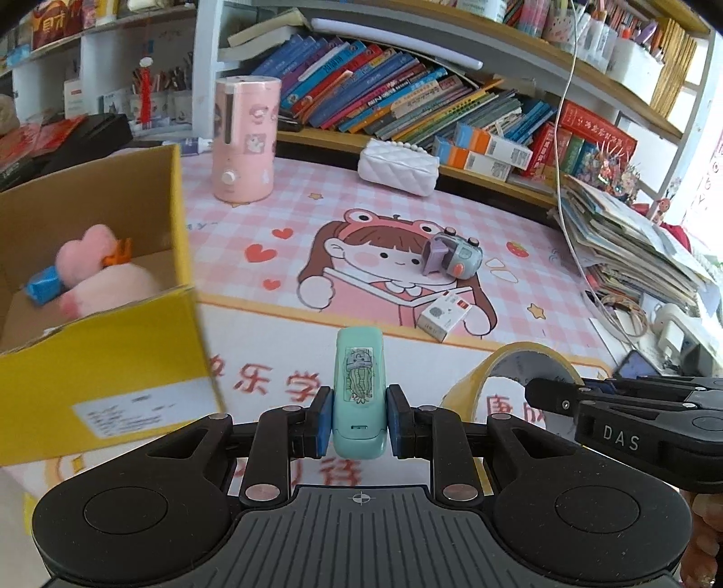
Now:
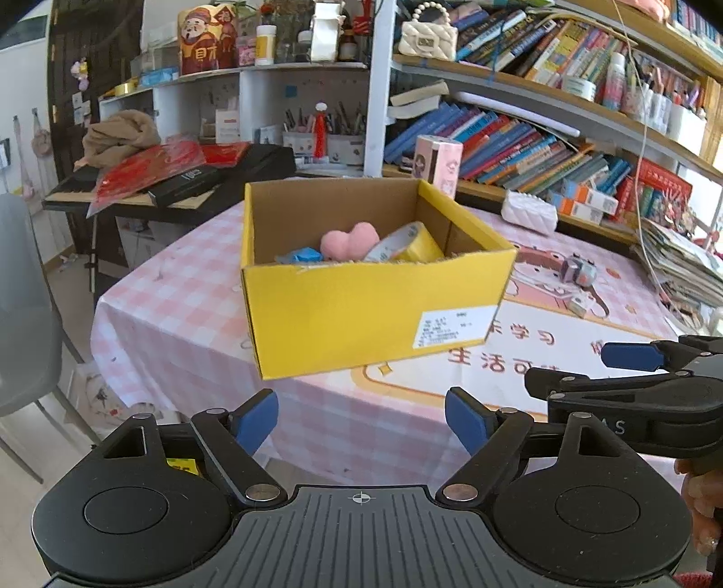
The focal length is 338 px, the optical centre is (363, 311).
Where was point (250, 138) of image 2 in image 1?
[94, 108]
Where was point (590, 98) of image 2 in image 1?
[497, 19]
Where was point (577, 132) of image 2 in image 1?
[479, 64]
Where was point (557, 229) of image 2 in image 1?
[439, 189]
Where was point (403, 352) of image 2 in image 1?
[89, 444]
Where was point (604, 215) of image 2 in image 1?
[513, 169]
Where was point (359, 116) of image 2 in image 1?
hidden
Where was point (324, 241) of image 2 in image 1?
[57, 259]
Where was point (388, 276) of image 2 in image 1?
out of view
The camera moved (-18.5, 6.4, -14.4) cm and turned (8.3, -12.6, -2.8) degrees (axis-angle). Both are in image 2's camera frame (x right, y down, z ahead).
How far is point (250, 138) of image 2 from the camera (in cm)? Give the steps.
Same point in image 1: (94, 108)
Lens distortion: too large to triangulate
Estimated depth ≈ 87.5 cm
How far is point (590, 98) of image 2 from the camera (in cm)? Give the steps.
Same point in image 1: (497, 19)
Lens distortion: too large to triangulate
Estimated depth ≈ 50.0 cm
